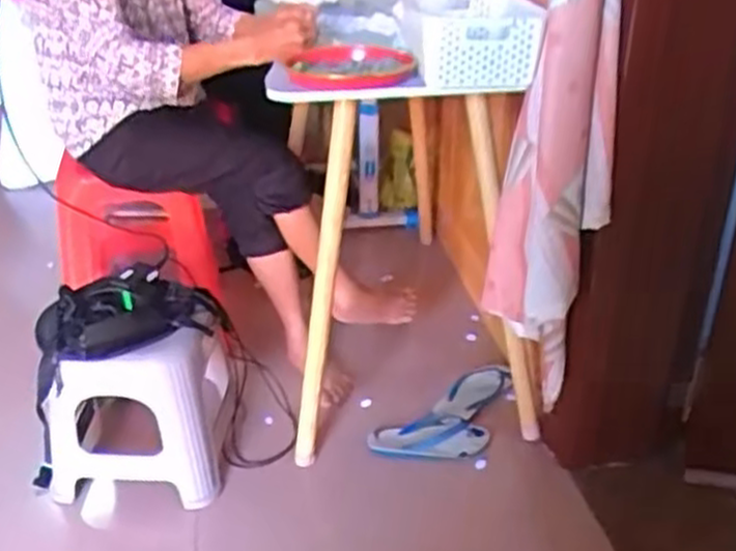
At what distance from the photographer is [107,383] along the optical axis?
4.485ft

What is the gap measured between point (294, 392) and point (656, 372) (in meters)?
0.774

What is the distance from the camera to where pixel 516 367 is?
169.1 centimetres

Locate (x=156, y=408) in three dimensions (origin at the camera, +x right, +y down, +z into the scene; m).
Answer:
(-0.369, 0.232, 1.372)

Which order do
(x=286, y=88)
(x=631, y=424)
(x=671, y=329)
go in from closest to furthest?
(x=286, y=88) < (x=671, y=329) < (x=631, y=424)

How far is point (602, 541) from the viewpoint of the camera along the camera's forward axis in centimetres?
138.7

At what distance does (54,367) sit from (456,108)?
4.038ft

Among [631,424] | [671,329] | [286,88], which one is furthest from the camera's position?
[631,424]

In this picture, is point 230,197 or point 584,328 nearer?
point 584,328

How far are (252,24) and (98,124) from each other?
0.379 metres

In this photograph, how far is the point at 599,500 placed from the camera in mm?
1477

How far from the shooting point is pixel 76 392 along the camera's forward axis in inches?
54.69

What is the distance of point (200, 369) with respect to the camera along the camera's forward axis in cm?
144.8

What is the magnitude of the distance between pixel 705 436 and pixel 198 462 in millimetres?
972

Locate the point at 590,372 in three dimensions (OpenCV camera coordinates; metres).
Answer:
(0.427, 0.186, 1.512)

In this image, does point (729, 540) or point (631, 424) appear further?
point (631, 424)

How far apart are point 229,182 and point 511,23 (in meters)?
0.684

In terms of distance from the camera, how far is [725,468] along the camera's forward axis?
1536 millimetres

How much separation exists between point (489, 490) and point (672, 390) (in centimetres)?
39.7

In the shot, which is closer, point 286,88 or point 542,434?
point 286,88

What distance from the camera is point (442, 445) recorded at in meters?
1.567

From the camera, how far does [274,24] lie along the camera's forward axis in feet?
4.846

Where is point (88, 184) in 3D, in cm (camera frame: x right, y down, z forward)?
(-58.2, -18.9, 164.1)
